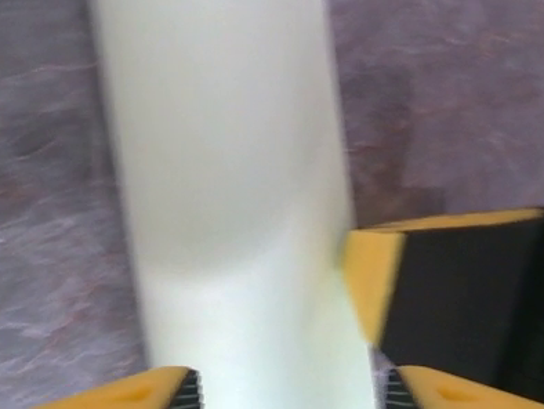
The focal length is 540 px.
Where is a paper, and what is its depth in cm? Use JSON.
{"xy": [216, 55], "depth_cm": 15.6}
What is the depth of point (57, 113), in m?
0.15
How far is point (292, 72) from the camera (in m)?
0.17
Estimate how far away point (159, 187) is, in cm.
15.8
